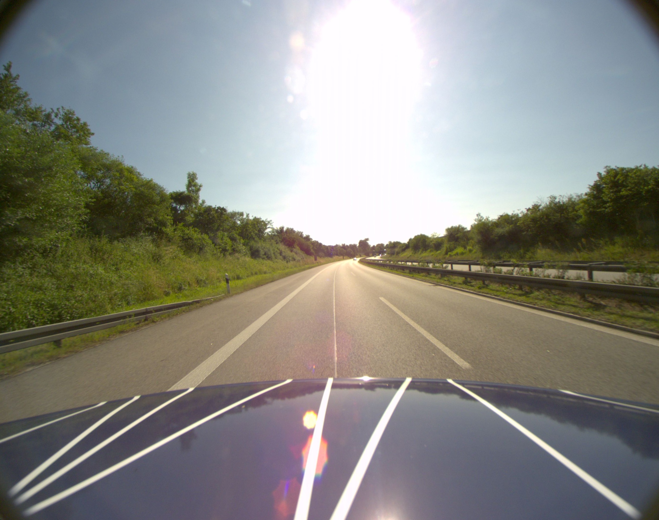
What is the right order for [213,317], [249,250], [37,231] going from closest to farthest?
[213,317] → [37,231] → [249,250]

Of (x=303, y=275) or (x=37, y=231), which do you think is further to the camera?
(x=303, y=275)

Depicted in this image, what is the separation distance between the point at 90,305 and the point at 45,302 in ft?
3.77

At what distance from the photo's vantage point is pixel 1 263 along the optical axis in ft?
26.6

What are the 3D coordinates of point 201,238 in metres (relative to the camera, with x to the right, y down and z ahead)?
(-11.48, -2.10, 20.52)

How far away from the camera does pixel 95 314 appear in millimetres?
8005

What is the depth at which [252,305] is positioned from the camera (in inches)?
339

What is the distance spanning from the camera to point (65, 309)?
732cm

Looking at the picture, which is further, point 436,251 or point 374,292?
point 436,251

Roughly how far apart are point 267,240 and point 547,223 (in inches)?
1572

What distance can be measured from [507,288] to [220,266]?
2019 centimetres

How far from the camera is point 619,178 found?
2091cm

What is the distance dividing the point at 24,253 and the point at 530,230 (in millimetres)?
42229

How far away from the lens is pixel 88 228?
44.1 ft

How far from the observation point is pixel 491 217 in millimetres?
41648

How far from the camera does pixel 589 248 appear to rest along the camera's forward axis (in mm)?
22073

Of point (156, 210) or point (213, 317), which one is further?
point (156, 210)

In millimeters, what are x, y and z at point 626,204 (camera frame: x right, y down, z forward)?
(25565, -5029, 20017)

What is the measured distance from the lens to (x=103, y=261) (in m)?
11.3

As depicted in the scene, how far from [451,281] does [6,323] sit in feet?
54.0

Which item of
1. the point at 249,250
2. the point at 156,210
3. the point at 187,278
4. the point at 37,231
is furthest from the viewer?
the point at 249,250

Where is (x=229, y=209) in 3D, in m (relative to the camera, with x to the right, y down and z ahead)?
(-13.85, -7.21, 31.64)

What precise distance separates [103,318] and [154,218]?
1356 centimetres
